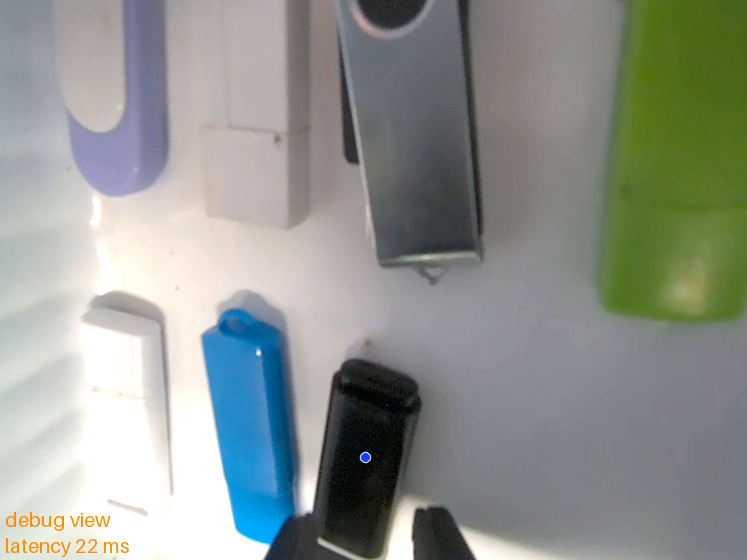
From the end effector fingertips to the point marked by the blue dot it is 1.9 centimeters.
